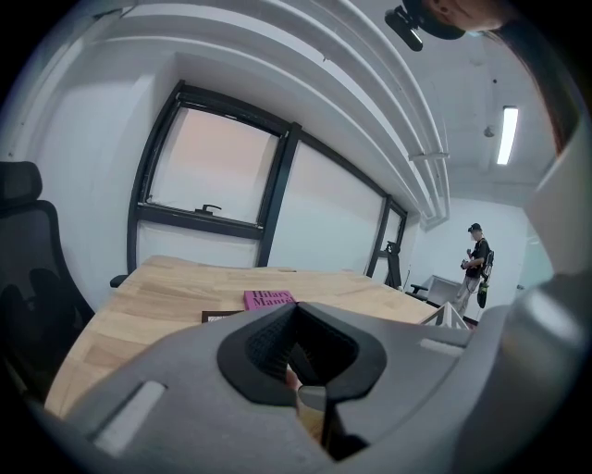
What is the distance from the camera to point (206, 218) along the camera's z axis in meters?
0.817

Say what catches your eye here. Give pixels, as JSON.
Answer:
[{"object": "person", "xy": [476, 265]}]

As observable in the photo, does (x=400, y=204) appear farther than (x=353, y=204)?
Yes

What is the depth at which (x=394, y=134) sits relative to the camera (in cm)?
96.6

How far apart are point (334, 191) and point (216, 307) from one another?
53.50 inches

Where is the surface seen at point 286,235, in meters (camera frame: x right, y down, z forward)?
(-0.083, 0.004, 1.160)

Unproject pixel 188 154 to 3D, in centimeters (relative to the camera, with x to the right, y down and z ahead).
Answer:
(-70.5, -53.1, 70.1)

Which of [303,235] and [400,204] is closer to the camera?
[303,235]

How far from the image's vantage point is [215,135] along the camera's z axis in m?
0.752

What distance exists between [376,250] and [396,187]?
3.152 feet

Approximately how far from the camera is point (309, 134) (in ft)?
3.467

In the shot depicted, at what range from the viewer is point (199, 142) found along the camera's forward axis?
71.5 centimetres

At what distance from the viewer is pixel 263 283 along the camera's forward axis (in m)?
0.559

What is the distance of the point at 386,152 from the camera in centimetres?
122.2

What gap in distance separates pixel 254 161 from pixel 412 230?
9.695 feet

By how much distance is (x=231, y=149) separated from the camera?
2.739ft

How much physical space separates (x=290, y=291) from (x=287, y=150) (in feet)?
3.108

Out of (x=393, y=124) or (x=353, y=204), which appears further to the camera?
(x=353, y=204)
